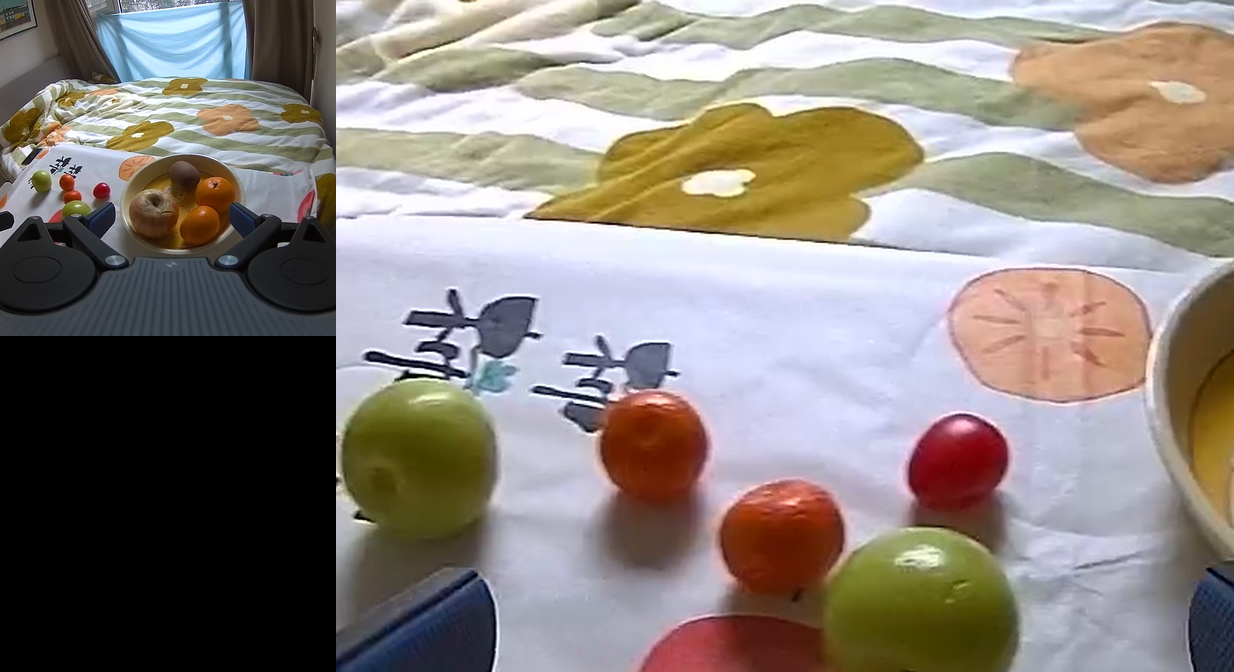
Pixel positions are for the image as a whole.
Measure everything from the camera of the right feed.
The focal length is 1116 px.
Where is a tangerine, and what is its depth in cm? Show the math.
Pixel: (782, 534)
Endpoints: (718, 538), (845, 538)
Size in the image = 845 - 718 = 127 px
Real size: about 3.8 cm
Distance = focal length * real size / size in the image = 1116 * 3.8 / 127 = 33.4 cm
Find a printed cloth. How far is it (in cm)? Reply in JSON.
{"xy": [1055, 635], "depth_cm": 32.5}
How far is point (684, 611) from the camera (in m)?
0.34
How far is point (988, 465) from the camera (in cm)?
35.7
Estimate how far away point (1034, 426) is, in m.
0.39
